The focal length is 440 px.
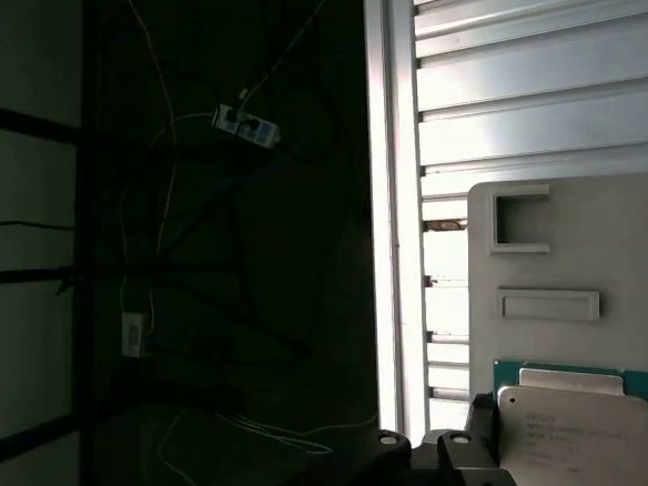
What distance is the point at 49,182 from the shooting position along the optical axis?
1.27 meters

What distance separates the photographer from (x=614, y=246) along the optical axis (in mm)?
201

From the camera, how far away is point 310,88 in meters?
1.15

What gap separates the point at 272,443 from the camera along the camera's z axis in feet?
3.86

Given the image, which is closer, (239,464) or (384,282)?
(384,282)

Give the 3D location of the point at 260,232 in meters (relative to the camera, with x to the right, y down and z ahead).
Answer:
(-0.173, -0.028, 1.194)

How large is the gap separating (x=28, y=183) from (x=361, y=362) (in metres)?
1.03

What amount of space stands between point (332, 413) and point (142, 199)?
2.774 feet

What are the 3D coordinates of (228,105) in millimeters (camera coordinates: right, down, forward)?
(-271, -387, 1241)

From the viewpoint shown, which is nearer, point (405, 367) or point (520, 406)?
point (520, 406)

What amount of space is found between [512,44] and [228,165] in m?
1.03

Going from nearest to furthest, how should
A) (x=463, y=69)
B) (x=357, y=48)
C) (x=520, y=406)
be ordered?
(x=520, y=406), (x=463, y=69), (x=357, y=48)

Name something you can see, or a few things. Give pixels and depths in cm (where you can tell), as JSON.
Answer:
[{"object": "cpu", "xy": [574, 427], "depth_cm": 13.4}, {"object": "long grey block", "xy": [548, 303]}, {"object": "pale grey plastic tray", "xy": [613, 251], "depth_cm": 20.1}]

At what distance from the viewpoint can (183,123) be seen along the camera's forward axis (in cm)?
129.7

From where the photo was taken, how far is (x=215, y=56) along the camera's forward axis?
4.123 feet

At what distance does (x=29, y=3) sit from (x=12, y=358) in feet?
3.29

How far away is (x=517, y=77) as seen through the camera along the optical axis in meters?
0.28

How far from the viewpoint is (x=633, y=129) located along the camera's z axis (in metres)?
0.26
